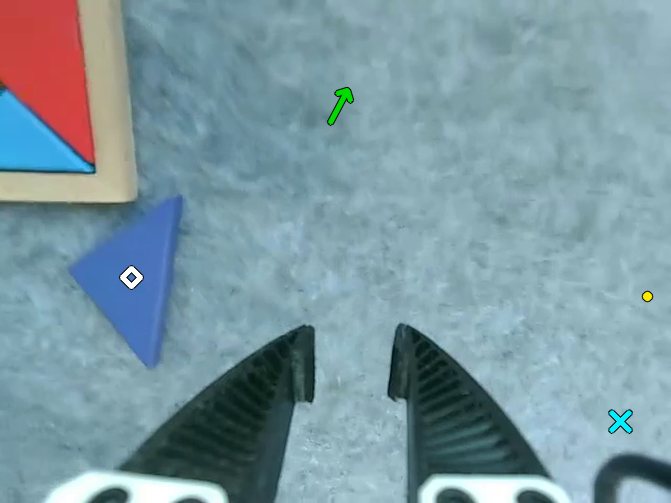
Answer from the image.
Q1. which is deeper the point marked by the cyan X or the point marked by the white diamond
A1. point marked by the cyan X

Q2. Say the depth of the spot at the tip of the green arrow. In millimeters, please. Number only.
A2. 156

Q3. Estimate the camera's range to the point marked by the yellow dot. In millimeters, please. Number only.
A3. 174

